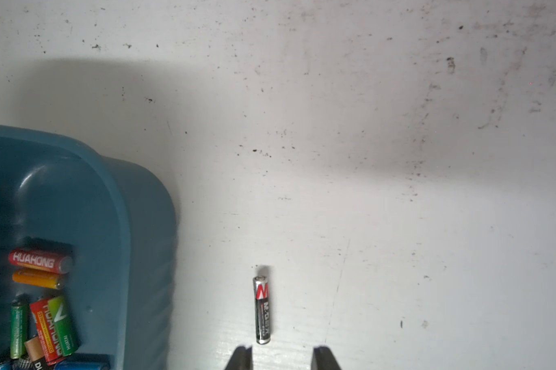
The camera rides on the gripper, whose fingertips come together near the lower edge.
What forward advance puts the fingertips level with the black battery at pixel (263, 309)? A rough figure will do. 7 centimeters
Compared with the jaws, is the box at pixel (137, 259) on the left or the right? left
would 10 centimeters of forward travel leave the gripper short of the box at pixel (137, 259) no
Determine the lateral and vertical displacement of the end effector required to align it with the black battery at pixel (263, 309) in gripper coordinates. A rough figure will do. left 1 centimeter, down 5 centimeters
